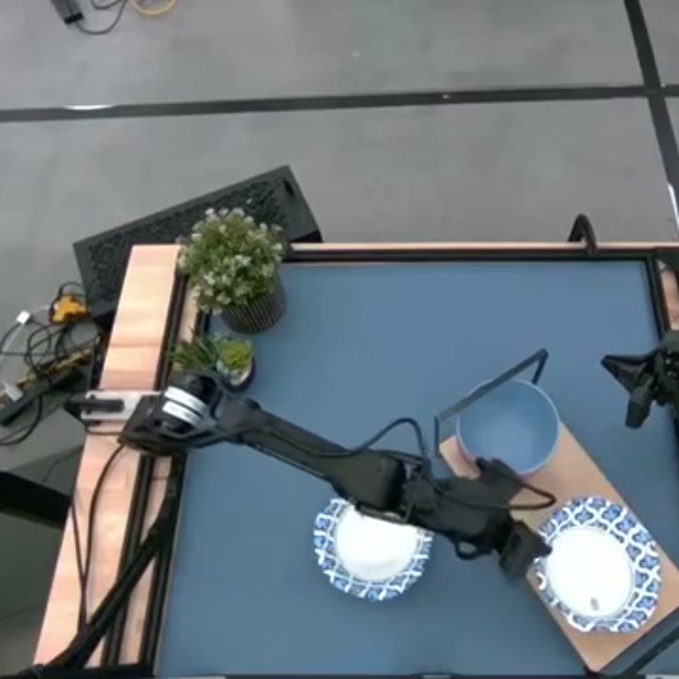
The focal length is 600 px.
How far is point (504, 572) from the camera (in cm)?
68.8
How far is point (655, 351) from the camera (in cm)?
86.4
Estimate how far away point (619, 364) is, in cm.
87.8
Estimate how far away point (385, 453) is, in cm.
72.4
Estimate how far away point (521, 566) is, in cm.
68.2
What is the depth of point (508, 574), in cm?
68.3
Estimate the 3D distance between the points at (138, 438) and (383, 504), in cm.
42.1
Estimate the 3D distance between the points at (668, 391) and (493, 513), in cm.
30.5
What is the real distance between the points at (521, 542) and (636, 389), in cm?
26.8
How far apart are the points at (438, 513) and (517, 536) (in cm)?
10.8
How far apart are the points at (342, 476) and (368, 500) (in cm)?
4.1
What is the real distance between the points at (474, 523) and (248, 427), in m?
0.27
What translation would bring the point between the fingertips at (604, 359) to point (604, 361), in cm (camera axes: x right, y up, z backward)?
-0.4, -0.2, 1.3
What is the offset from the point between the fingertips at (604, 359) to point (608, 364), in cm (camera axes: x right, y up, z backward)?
0.1, -0.8, 1.6
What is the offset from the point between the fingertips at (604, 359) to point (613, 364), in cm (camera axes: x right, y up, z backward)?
0.6, -0.7, 2.7
